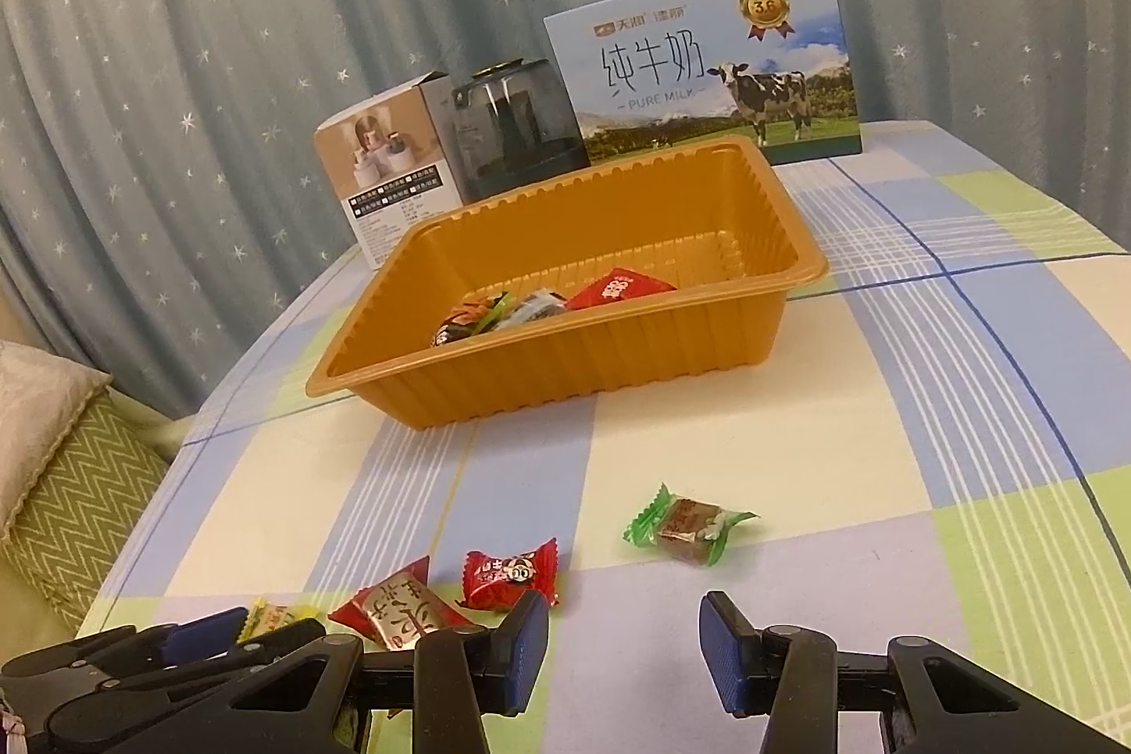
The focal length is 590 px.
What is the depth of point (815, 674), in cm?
7.9
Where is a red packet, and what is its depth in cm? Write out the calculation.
Location: (492, 581)
Endpoints: (463, 579), (555, 571)
Size in the image = √((555 - 463)² + (579 - 571)²) = 92 px
True size ≈ 3.6 cm
Depth = focal length · true size / size in the image = 590 · 3.6 / 92 = 23.1 cm
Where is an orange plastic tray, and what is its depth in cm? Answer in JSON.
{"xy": [704, 218], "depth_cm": 39.3}
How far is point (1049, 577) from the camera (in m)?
0.165
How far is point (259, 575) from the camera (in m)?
0.281
